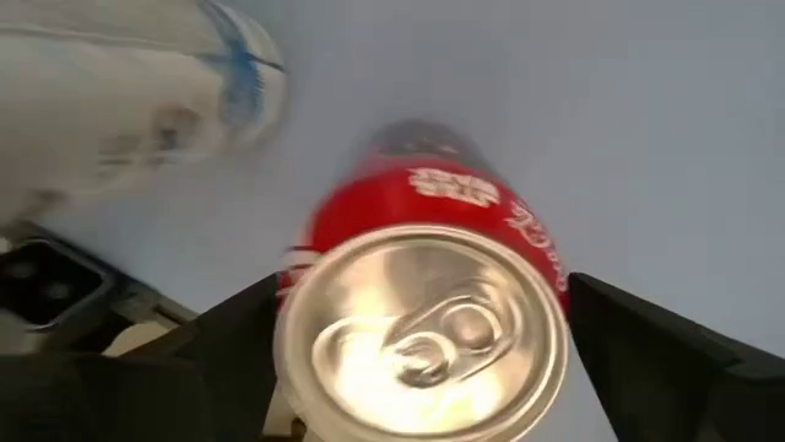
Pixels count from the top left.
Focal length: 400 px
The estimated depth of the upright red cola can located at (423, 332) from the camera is 3 in.
